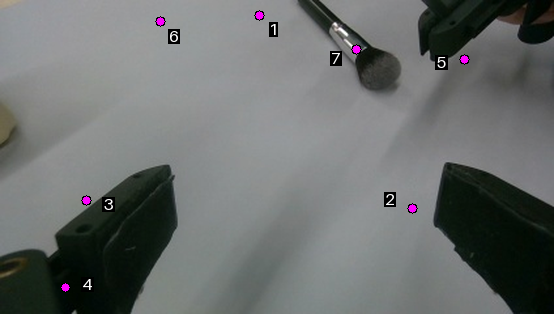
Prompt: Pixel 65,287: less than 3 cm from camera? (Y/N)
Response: N

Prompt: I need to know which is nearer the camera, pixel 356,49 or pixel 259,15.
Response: pixel 356,49

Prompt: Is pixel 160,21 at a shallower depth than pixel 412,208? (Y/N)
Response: N

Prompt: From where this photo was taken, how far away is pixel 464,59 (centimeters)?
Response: around 28.7 cm

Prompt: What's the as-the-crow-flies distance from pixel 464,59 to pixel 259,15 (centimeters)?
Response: around 21.9 cm

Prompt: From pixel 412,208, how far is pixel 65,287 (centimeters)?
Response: around 18.4 cm

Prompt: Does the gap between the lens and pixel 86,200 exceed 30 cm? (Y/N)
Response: N

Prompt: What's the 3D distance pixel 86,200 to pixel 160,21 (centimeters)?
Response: around 20.2 cm

